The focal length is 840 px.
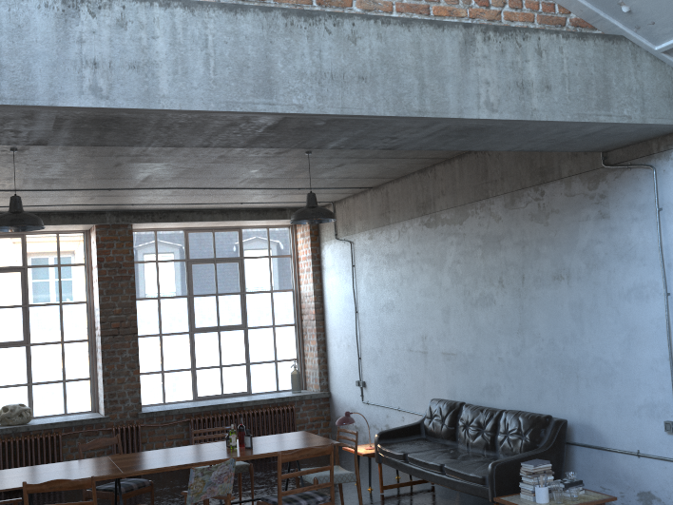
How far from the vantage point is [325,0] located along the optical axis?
215 inches

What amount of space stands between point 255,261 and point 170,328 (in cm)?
183

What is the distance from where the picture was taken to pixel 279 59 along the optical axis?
520cm

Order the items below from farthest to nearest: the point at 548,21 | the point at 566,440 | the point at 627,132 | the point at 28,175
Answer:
the point at 28,175 > the point at 566,440 > the point at 627,132 > the point at 548,21

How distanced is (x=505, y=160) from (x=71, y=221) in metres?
6.83

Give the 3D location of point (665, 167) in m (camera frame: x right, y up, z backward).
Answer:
(2.69, 0.69, -6.81)

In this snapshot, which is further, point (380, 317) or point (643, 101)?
point (380, 317)

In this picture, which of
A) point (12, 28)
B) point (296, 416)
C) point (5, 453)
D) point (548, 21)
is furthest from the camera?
point (296, 416)

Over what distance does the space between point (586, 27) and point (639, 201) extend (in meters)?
1.68

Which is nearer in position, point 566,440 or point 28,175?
point 566,440

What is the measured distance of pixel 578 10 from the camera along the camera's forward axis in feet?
20.2

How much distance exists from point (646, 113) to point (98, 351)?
9.41 metres

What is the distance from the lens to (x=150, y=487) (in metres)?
9.00

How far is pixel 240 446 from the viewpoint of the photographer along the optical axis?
8.38m

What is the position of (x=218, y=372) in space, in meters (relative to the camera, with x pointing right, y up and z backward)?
(-1.97, -2.00, -14.13)

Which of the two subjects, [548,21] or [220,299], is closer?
[548,21]

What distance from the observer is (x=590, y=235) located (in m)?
7.71

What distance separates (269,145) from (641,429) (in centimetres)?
400

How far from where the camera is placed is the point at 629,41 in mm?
6260

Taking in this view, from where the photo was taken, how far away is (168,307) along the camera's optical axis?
13920 mm

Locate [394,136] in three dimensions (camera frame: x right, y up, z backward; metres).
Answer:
(0.42, 0.84, -6.13)

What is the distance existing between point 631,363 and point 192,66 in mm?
4598

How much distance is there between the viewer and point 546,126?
6.14m
